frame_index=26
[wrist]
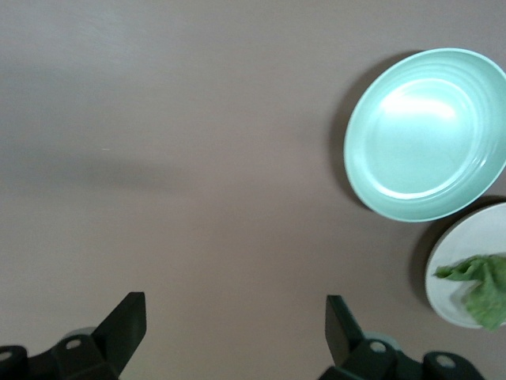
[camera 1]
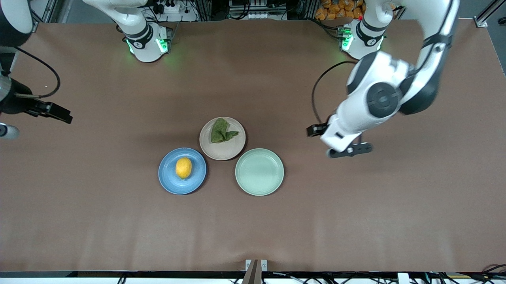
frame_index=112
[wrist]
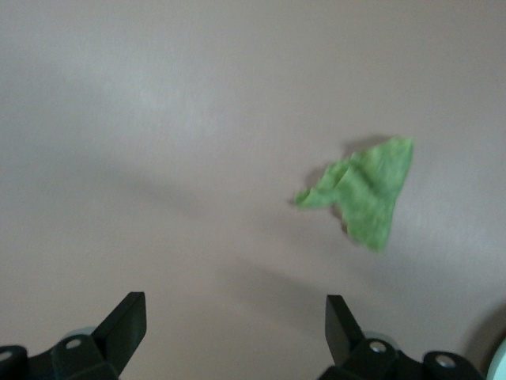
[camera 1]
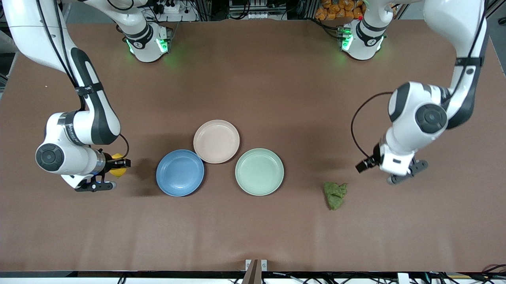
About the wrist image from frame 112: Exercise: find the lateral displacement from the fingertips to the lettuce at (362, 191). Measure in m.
0.115 m right.
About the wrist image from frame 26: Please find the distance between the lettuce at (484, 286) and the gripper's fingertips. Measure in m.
0.417 m.
